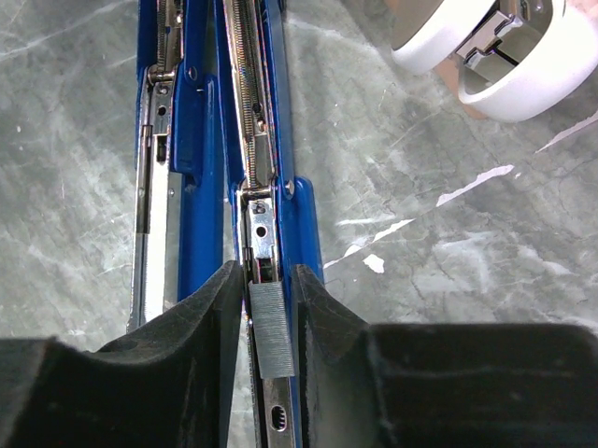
- closer to camera (the staples near column 270, row 329 vs the surface at column 533, row 54): The surface at column 533, row 54
- the surface at column 520, row 102 depth (from camera): 9.4 centimeters
- 3D dist the surface at column 528, row 319 to the staples near column 270, row 329: 9.7 centimeters
- line length the surface at column 276, row 256 to the surface at column 260, row 113: 5.5 centimeters
- viewer distance to the surface at column 276, row 256: 14.8 centimeters
